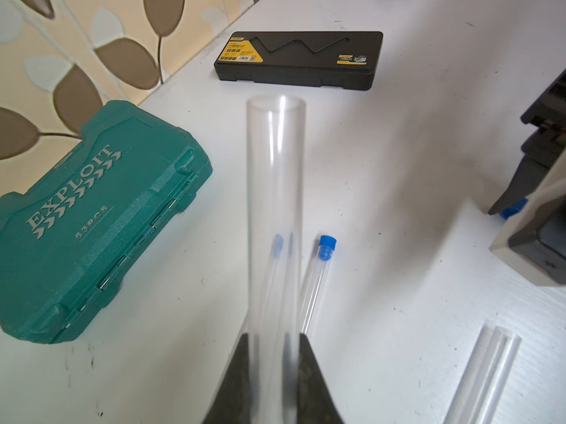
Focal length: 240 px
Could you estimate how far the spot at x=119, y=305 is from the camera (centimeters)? 24.5 cm
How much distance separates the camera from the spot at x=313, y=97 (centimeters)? 33.9 cm
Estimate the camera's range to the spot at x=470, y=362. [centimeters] 18.6 cm
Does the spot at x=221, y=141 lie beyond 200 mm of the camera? yes
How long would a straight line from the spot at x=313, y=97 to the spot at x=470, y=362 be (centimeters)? 31.7 cm
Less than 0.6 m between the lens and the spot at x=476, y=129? yes
